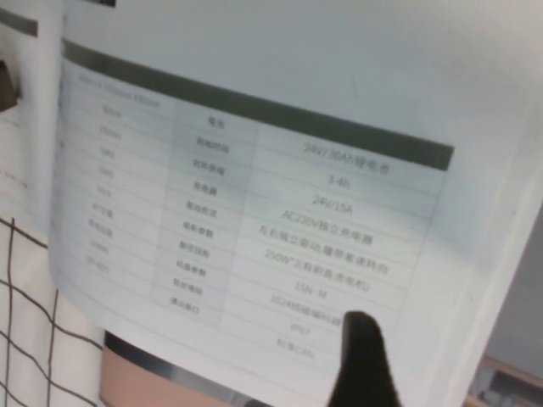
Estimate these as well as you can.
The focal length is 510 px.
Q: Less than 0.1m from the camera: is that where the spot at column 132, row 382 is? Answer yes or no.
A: no
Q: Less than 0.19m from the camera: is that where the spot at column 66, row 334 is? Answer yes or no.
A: no
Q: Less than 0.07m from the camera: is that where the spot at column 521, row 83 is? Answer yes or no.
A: no
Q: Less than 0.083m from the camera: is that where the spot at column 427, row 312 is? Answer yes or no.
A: no
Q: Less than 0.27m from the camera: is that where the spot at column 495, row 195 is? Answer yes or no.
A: yes
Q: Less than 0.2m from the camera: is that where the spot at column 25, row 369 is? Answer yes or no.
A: no
